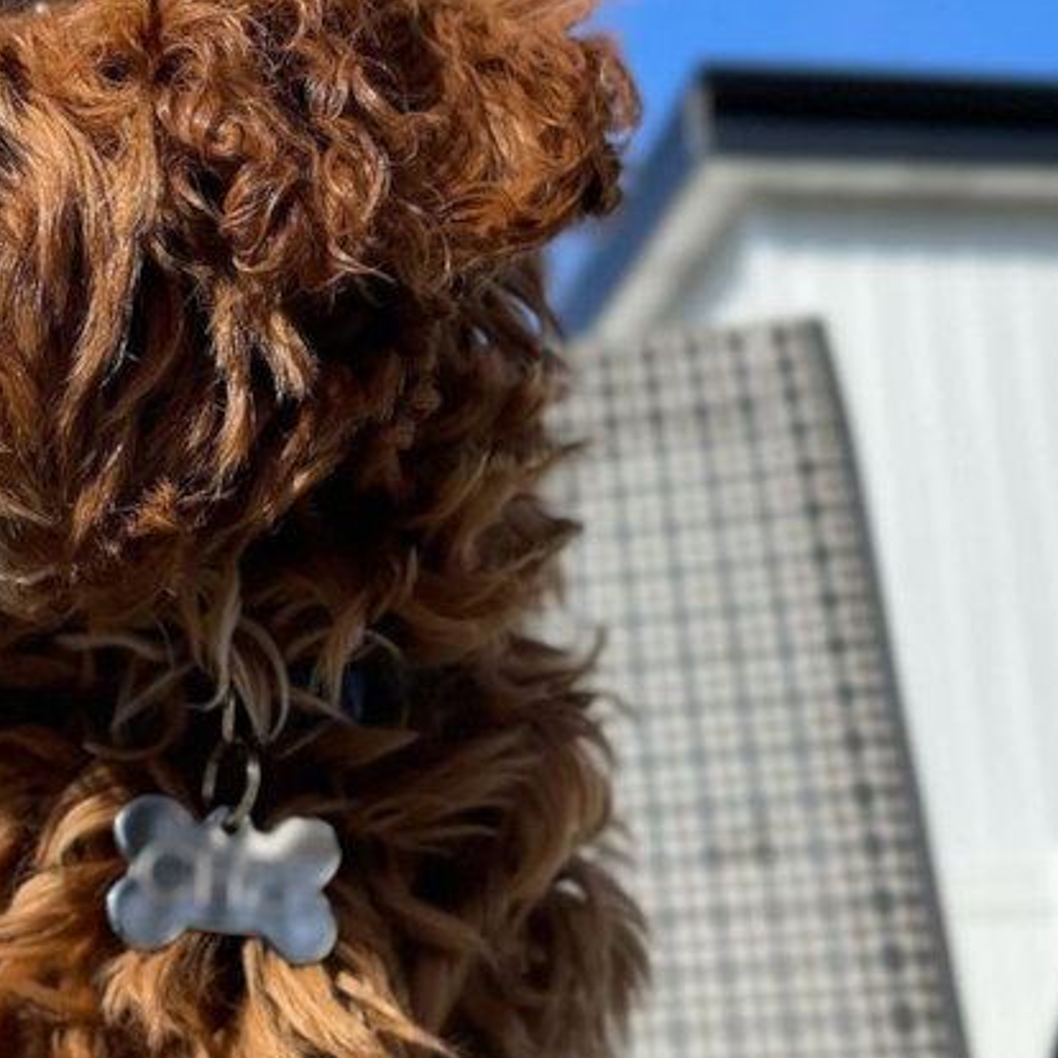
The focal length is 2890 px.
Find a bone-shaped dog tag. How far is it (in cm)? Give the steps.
Location: (223, 880)
Edge pixels: (129, 865), (328, 900)
Apparent size = √((328 − 129)² + (900 − 865)²) = 202 px
Real size ≈ 3.5 cm
Distance from the camera = focal length × real size ÷ apparent size = 2890 × 3.5 ÷ 202 = 50.1 cm
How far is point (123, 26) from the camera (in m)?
0.488
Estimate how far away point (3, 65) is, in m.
0.486
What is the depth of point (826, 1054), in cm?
72.9
